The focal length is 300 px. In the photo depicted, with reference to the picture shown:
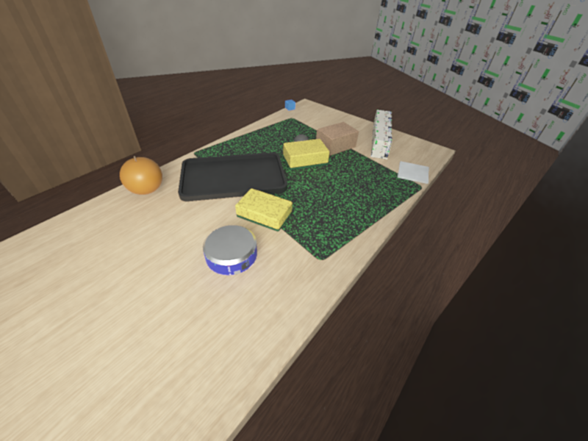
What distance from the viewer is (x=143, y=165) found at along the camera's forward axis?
56.5 centimetres

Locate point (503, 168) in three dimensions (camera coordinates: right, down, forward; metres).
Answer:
(1.436, -0.356, 2.044)

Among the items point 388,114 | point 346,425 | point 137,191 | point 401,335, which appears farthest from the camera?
point 401,335

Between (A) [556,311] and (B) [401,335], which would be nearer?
(A) [556,311]

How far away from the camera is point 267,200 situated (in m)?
0.561

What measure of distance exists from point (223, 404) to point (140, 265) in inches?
10.06

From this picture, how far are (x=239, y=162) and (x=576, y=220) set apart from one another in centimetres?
59.3

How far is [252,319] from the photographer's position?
1.373 feet

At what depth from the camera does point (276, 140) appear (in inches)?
31.05

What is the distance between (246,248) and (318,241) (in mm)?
134

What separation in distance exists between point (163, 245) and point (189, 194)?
13.8 cm

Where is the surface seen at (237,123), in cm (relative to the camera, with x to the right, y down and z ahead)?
(-45.1, -78.2, 238.8)

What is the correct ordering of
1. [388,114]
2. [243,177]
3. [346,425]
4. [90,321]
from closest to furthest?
[90,321] → [243,177] → [388,114] → [346,425]

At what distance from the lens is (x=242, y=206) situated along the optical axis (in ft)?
1.792

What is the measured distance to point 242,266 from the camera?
1.512 ft

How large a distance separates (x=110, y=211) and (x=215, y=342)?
35.1cm

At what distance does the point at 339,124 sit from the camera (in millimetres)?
767

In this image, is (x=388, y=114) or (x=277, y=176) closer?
(x=277, y=176)

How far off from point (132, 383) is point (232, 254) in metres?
0.200

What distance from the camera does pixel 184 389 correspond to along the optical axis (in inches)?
13.83

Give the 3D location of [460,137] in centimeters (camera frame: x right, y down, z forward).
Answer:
(131.4, -65.3, 234.8)

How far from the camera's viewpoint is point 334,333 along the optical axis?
1144mm
